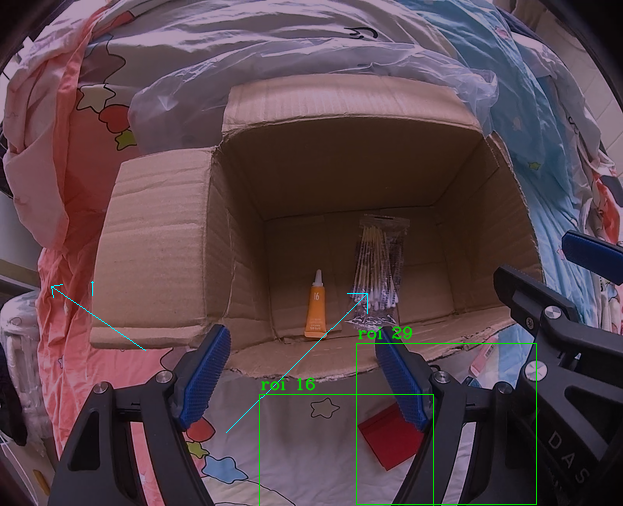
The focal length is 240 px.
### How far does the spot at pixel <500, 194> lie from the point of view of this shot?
About 15.4 centimeters

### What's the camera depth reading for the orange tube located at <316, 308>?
About 25.7 centimeters

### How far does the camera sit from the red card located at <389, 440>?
About 19.8 centimeters

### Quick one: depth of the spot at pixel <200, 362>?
About 8.0 centimeters

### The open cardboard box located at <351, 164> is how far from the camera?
About 20.4 centimeters

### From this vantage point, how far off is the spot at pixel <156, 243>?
About 12.5 centimeters

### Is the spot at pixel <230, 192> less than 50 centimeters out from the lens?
Yep

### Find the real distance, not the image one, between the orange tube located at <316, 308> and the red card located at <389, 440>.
About 17.5 centimeters

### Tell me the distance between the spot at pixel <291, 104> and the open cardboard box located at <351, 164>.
About 7.7 centimeters

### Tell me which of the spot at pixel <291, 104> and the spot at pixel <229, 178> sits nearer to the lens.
The spot at pixel <291, 104>

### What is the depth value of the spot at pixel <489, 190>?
About 16.7 centimeters

